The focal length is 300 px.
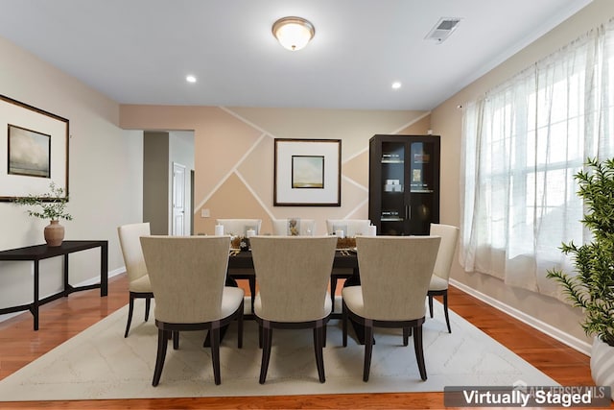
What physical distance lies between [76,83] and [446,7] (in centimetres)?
432

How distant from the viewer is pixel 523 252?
9.61ft

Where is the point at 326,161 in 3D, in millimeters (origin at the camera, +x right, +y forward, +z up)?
(322, 4969, 706)

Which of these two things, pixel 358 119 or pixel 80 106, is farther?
pixel 358 119

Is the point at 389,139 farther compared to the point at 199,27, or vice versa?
the point at 389,139

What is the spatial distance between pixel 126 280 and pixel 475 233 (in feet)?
15.7

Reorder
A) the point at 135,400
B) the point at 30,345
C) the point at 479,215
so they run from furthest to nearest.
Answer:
the point at 479,215
the point at 30,345
the point at 135,400

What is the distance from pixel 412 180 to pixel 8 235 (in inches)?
193

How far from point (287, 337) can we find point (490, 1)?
3107mm

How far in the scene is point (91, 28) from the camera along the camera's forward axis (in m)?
2.70

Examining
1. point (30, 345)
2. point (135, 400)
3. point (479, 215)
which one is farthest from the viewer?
point (479, 215)

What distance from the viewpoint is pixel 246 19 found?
2.54m

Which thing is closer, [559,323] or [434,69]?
[559,323]

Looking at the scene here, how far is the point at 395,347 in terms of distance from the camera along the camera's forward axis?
8.06ft

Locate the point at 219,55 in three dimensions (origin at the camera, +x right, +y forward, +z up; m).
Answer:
(-0.92, 3.17, 1.56)

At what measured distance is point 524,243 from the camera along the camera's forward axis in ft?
9.57

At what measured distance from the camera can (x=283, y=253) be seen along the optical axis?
1.82 m

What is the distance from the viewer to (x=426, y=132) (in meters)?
5.06

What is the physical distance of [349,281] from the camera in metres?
2.72

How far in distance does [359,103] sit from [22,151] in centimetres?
418

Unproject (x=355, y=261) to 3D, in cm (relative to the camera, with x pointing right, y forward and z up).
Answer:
(37, 230, -43)

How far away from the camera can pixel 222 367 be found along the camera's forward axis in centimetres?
214

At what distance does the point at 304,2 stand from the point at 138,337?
3.04 metres
